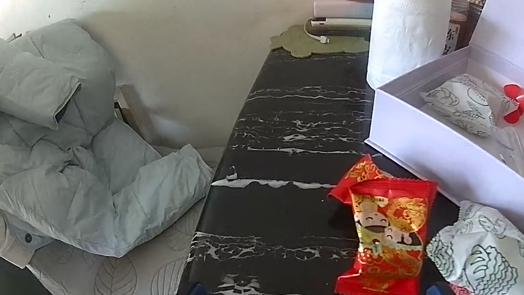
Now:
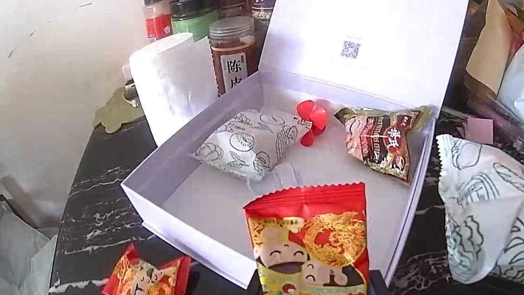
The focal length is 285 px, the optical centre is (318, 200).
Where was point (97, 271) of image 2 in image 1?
[300, 174]
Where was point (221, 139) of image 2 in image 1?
[458, 89]
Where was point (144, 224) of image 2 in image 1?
[368, 142]
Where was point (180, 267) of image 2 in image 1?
[429, 188]
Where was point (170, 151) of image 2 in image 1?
[412, 81]
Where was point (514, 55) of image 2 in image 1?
out of view
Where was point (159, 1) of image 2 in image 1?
out of view
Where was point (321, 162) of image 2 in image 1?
[523, 139]
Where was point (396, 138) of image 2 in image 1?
out of view
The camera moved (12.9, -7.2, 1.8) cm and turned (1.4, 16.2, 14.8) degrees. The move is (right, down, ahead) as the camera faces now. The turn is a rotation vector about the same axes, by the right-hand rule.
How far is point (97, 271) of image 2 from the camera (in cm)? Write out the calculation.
Match in image 1: (300, 174)
Lens distortion: too large to triangulate
Depth by eye ~ 20.7 cm
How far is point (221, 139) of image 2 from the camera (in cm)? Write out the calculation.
Match in image 1: (458, 89)
Lens distortion: too large to triangulate
Depth by eye ~ 25.9 cm
